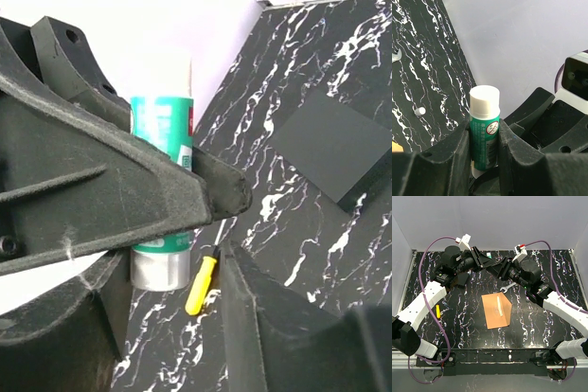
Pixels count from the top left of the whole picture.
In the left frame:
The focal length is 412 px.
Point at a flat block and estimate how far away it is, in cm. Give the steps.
Location: (337, 148)
Edge pixels: (308, 178), (364, 116)
Size in the image = √((364 − 308)² + (178 − 116)²) = 84 px
Actual size ≈ 9.9 cm
Depth = focal length × actual size / size in the image = 412 × 9.9 / 84 = 48.6 cm
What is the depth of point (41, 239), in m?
0.14
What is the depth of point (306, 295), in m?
0.47
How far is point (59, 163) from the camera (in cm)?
13.0
